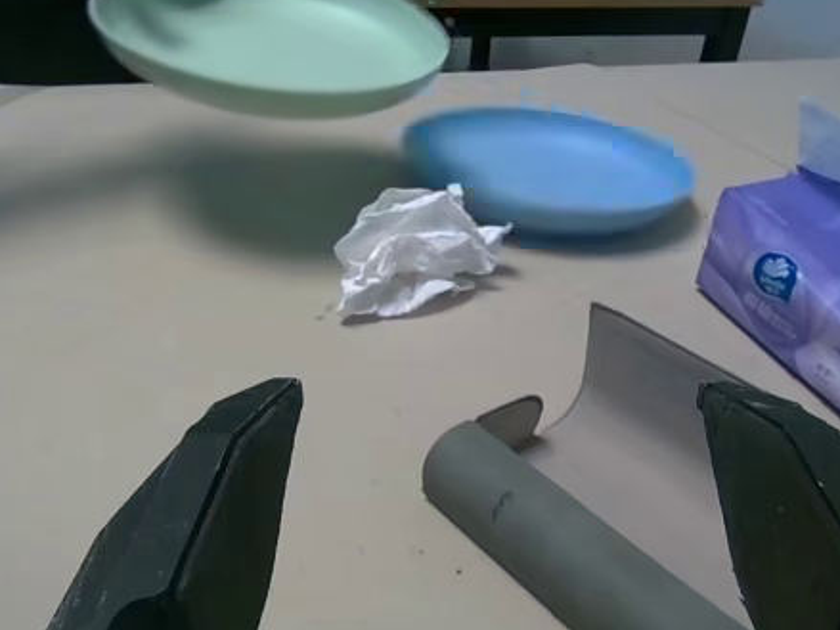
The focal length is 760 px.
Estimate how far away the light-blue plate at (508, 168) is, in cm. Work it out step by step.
True size: about 17.8 cm
Edge pixels: (407, 157), (691, 189)
Size in the image = sqrt((691 - 407)^2 + (189 - 157)^2) = 286 px
Depth = focal length * true size / size in the image = 760 * 17.8 / 286 = 47.3 cm
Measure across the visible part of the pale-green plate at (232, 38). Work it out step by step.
True size: about 18.7 cm
Edge pixels: (101, 33), (449, 47)
Size in the image = sqrt((449 - 101)^2 + (47 - 33)^2) = 348 px
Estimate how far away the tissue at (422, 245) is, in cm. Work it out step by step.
True size: about 5.5 cm
Edge pixels: (419, 190), (426, 301)
Size in the image = sqrt((426 - 419)^2 + (301 - 190)^2) = 111 px
Depth = focal length * true size / size in the image = 760 * 5.5 / 111 = 37.7 cm
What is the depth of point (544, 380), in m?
0.33
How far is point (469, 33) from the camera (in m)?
1.26
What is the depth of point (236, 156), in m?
0.52
